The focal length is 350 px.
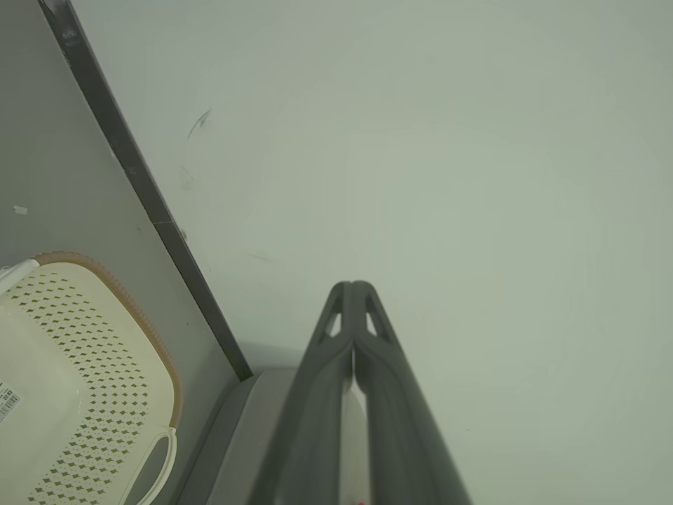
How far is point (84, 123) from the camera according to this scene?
52.0cm

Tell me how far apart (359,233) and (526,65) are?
13.26 inches

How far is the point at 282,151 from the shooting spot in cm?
52.8

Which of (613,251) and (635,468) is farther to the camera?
(635,468)

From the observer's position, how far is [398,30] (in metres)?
0.411

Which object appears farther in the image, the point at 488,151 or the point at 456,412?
the point at 456,412

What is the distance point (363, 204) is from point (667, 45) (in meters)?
0.436

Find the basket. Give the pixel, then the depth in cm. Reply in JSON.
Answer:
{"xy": [42, 379], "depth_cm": 43.1}

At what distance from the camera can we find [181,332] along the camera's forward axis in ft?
2.278

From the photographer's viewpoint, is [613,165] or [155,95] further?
[155,95]

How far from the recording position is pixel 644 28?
0.352m

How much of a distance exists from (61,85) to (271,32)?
31.5cm

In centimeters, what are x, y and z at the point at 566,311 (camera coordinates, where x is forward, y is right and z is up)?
(59.5, 41.8, -10.8)

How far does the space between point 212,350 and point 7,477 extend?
423mm

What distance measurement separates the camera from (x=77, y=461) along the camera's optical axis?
0.424m

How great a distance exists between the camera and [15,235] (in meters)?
0.421

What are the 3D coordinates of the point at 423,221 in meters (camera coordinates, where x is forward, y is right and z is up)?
(0.553, 0.144, 0.050)

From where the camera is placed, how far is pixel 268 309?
73.0 cm
